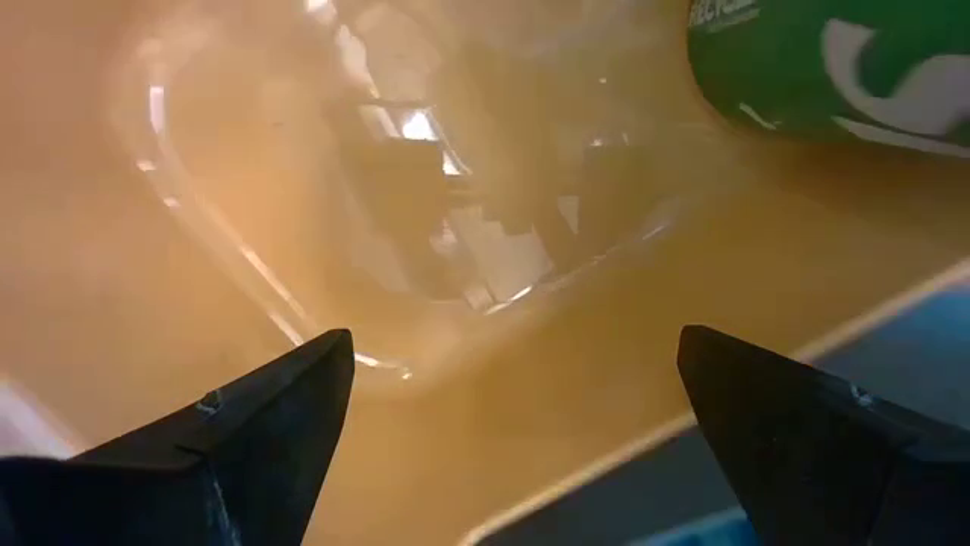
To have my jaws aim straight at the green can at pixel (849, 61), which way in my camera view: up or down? up
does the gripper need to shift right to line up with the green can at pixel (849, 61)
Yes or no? yes
